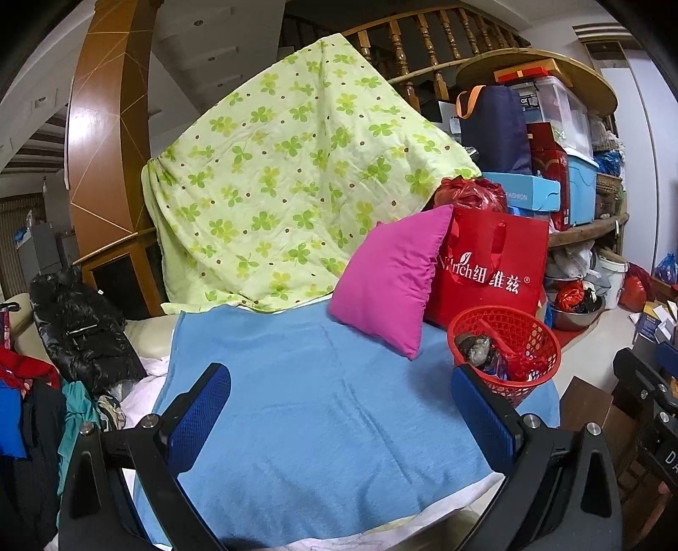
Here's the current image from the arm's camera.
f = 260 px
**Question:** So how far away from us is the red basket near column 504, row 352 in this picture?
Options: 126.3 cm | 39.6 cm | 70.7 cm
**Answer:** 39.6 cm

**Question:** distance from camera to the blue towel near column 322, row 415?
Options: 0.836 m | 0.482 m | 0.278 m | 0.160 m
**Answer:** 0.482 m

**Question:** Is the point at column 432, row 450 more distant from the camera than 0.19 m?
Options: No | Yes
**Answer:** Yes

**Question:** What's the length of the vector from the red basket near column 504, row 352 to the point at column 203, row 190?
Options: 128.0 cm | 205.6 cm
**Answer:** 128.0 cm

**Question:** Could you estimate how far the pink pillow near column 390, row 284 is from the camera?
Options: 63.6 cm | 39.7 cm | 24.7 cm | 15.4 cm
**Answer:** 63.6 cm

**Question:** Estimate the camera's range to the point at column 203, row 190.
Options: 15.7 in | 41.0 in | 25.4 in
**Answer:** 41.0 in

